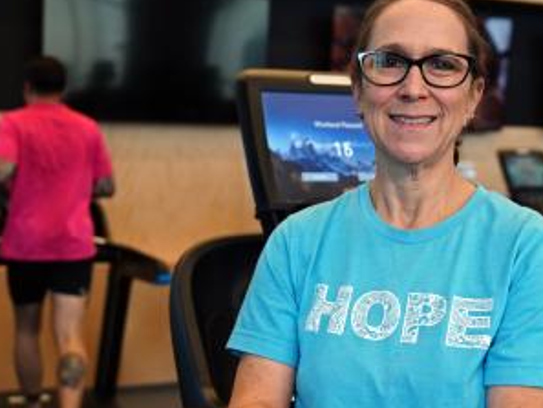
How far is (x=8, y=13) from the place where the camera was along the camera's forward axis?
505 centimetres

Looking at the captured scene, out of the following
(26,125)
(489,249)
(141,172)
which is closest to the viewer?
(489,249)

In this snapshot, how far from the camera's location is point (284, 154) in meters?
2.38

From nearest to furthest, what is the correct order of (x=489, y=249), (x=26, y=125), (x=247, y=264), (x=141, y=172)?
(x=489, y=249)
(x=247, y=264)
(x=26, y=125)
(x=141, y=172)

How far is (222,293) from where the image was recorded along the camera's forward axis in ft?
8.20

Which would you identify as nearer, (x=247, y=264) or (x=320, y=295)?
(x=320, y=295)

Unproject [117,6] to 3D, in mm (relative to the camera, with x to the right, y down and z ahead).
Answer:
(-800, -1029, 5127)

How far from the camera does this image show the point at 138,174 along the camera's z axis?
17.4 ft

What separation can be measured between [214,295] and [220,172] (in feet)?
10.0

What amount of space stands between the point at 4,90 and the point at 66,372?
5.97ft

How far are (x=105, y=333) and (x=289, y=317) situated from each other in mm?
3454

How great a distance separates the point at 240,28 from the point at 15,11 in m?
1.19

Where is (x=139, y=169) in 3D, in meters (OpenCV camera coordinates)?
(-0.71, -0.19, 5.30)

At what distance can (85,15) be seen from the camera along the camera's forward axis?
5.05 metres

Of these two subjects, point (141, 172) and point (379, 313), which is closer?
point (379, 313)

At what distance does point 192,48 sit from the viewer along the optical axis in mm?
5326

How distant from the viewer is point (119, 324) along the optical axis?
4762mm

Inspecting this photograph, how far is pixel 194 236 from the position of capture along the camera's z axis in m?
5.44

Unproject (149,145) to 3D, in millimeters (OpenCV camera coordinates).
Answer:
(-663, -316, 5318)

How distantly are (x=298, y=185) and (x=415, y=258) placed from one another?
931mm

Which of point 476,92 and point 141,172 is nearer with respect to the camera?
point 476,92

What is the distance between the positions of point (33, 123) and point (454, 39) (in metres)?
2.68

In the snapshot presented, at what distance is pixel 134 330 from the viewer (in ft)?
17.2
